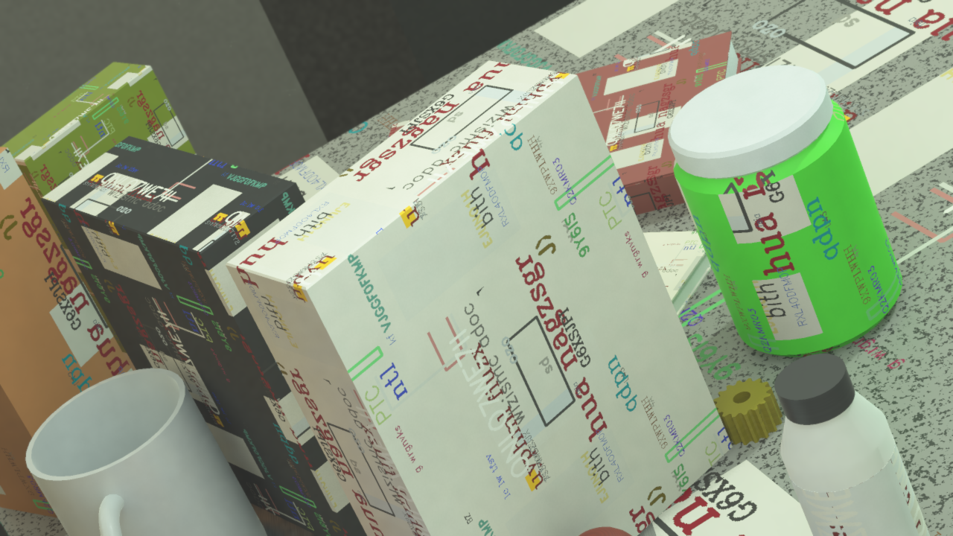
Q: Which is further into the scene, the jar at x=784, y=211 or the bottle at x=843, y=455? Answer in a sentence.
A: Depth comparison of the jar at x=784, y=211 and the bottle at x=843, y=455: the farther is the jar.
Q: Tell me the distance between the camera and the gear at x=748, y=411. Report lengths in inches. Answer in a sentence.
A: The estimated depth of the gear at x=748, y=411 from the camera is 43.8 inches.
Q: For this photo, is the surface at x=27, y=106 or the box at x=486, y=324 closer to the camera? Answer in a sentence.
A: Depth-wise, of the surface at x=27, y=106 and the box at x=486, y=324, the nearer is the box at x=486, y=324.
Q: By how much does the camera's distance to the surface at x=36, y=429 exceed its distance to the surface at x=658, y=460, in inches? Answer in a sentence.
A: With the surface at x=658, y=460 set to zero depth, the surface at x=36, y=429 sits at 6.9 inches.
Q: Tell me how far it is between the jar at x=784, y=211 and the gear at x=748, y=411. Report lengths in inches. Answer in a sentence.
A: The distance of the jar at x=784, y=211 from the gear at x=748, y=411 is about 3.7 inches.
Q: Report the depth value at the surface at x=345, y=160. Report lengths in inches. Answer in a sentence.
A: Along the camera's viewing axis, the surface at x=345, y=160 is 61.0 inches out.
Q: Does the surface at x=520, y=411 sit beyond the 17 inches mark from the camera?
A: Yes
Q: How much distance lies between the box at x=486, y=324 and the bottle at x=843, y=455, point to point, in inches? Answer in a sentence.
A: The box at x=486, y=324 and the bottle at x=843, y=455 sit about 6.4 inches from each other.
